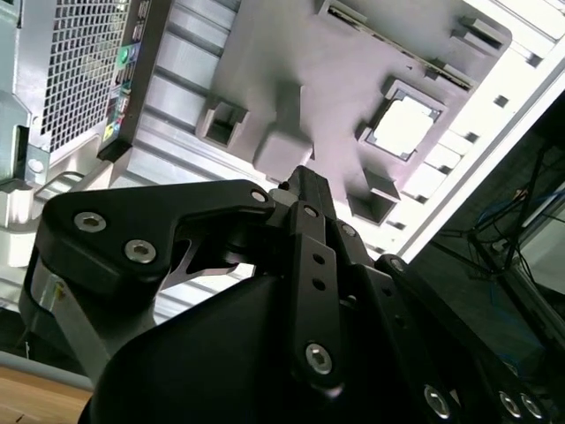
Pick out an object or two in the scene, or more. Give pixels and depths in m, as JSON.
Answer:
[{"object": "cpu", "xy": [402, 131], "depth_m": 0.319}]

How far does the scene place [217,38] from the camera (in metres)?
0.305

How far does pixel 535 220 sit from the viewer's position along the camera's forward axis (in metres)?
1.188

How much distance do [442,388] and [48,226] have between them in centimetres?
8.8

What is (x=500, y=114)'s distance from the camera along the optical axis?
32.9 centimetres

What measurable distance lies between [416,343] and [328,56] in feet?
0.907

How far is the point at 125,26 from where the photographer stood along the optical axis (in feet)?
0.827

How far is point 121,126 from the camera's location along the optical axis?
330mm

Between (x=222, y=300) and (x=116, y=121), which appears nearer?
(x=222, y=300)

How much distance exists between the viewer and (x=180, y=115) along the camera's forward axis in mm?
342

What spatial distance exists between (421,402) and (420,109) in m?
0.293

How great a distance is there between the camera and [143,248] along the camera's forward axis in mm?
77

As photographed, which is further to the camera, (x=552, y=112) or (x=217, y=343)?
(x=552, y=112)

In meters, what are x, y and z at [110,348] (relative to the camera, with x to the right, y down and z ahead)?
(-0.032, 0.027, 0.066)

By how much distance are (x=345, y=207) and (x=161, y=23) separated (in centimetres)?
25.0

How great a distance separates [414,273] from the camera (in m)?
0.123

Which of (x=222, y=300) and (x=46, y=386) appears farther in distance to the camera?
(x=46, y=386)

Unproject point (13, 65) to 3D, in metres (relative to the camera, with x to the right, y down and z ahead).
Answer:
(-0.123, -0.066, 0.159)
